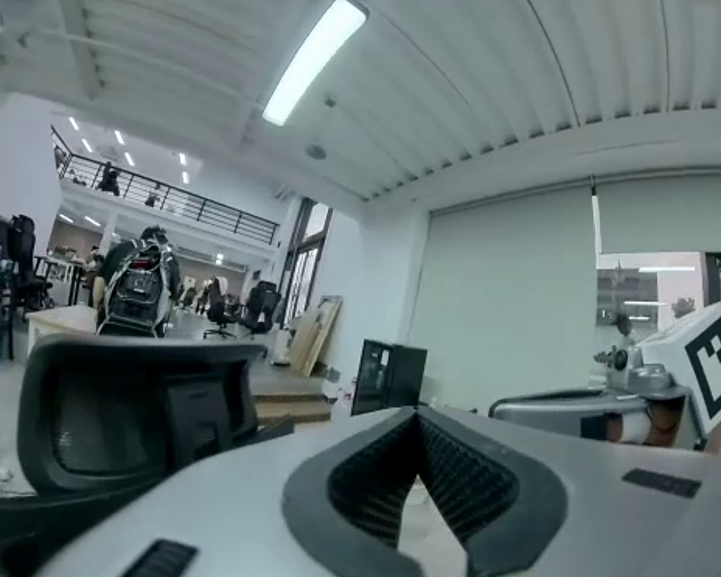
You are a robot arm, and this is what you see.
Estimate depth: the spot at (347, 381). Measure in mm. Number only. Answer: 2963
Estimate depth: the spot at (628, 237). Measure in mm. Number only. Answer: 1018
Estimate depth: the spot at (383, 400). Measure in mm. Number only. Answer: 1640
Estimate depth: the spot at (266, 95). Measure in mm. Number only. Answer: 1691
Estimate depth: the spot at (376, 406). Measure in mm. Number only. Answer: 1676
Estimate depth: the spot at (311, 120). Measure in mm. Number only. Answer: 2036
